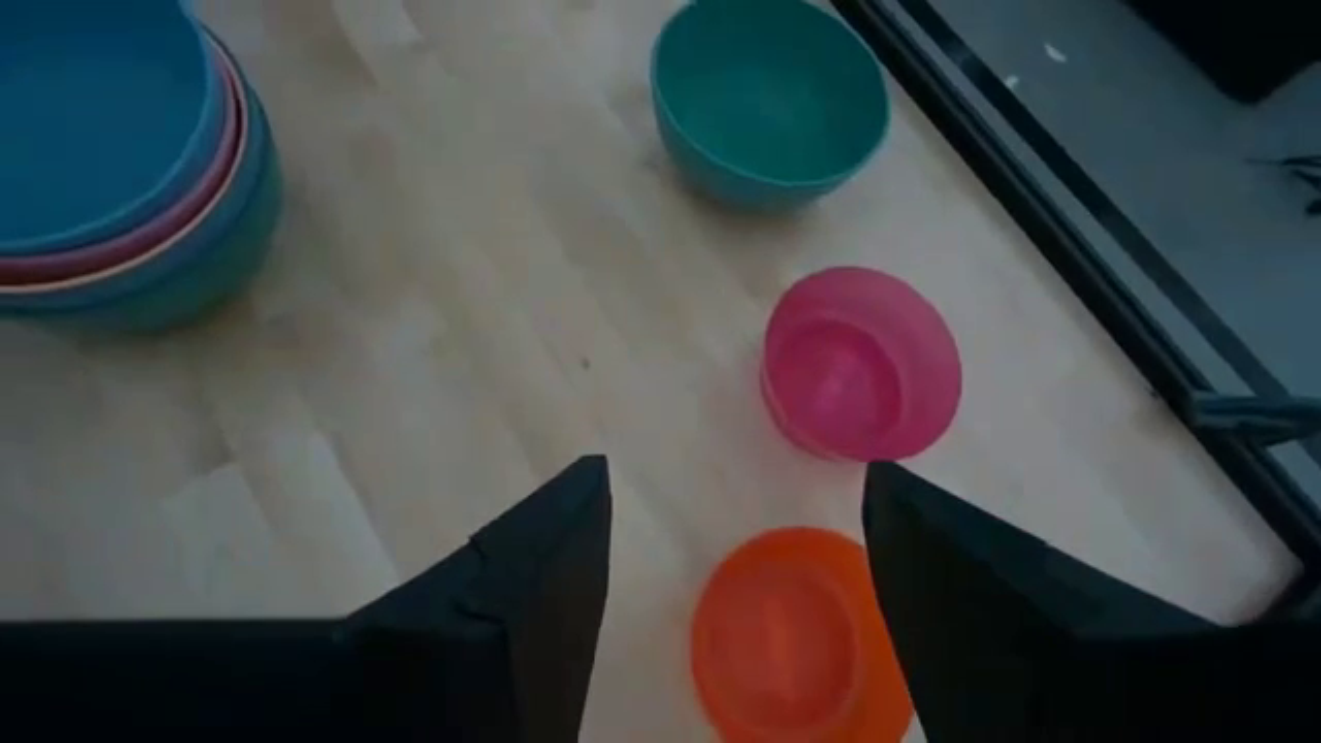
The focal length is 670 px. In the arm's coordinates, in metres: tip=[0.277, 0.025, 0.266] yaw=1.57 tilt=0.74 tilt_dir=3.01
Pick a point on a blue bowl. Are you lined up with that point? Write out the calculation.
Blue bowl: at (112, 83)
Where the gripper would land, going straight down: (623, 594)
Error right in the image ≈ -0.265 m
Error up in the image ≈ 0.231 m
Image right, in the arm's axes = (cos(yaw), sin(yaw)) = (cos(1.57), sin(1.57)) = (0.001, 1.000)
Image up, in the arm's axes = (-sin(yaw), cos(yaw)) = (-1.000, 0.001)
Move = error right × image right + error up × image up = -0.265 × (0.001, 1.000) + 0.231 × (-1.000, 0.001) = (-0.231, -0.265) m
Target = tip + move = (0.277, 0.025) + (-0.231, -0.265) = (0.046, -0.240) m
Length of the move = √((-0.231)² + (-0.265)²) = 0.352 m
Lined up (within 0.02 m)? 0.352 ≥ 0.02, so no
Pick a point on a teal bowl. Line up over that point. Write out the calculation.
Teal bowl: at (768, 81)
Where the gripper would land, going straight down: (623, 594)
Error right in the image ≈ 0.091 m
Error up in the image ≈ 0.343 m
Image right, in the arm's axes = (cos(yaw), sin(yaw)) = (cos(1.57), sin(1.57)) = (0.001, 1.000)
Image up, in the arm's axes = (-sin(yaw), cos(yaw)) = (-1.000, 0.001)
Move = error right × image right + error up × image up = 0.091 × (0.001, 1.000) + 0.343 × (-1.000, 0.001) = (-0.343, 0.091) m
Target = tip + move = (0.277, 0.025) + (-0.343, 0.091) = (-0.066, 0.116) m
Length of the move = √((-0.343)² + 0.091²) = 0.355 m
Lined up before the move (within 0.02 m)? 0.355 ≥ 0.02, so no
